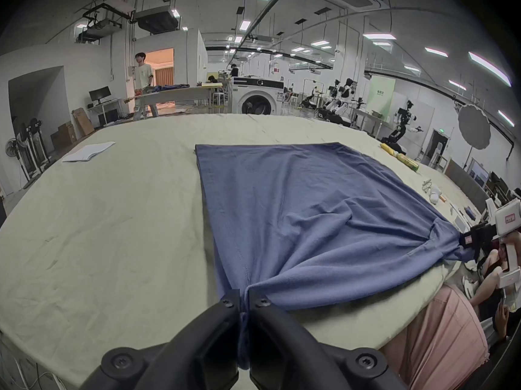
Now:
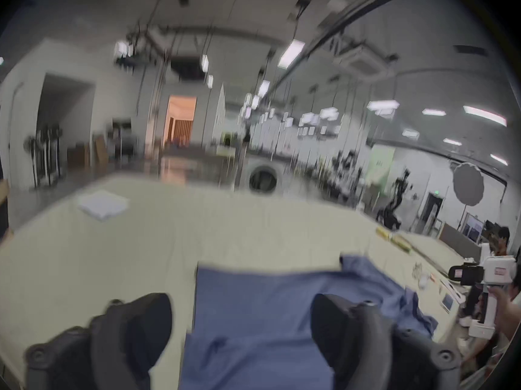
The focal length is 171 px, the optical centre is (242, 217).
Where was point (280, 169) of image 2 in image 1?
[273, 95]
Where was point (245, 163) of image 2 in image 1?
[235, 90]
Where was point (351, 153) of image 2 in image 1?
[349, 81]
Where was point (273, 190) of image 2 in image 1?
[268, 114]
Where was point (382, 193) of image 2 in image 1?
[385, 122]
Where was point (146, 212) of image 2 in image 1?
[133, 143]
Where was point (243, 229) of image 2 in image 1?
[236, 137]
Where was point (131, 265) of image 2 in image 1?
[117, 183]
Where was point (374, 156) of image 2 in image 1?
[374, 85]
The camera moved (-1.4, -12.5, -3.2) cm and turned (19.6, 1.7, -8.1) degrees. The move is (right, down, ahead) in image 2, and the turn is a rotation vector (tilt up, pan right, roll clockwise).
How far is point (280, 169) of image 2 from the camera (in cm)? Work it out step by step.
Match in image 1: (273, 95)
Lens distortion: too large to triangulate
Depth by eye ≈ 203.3 cm
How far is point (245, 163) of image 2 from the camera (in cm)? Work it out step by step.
Match in image 1: (235, 90)
Lens distortion: too large to triangulate
Depth by eye ≈ 195.6 cm
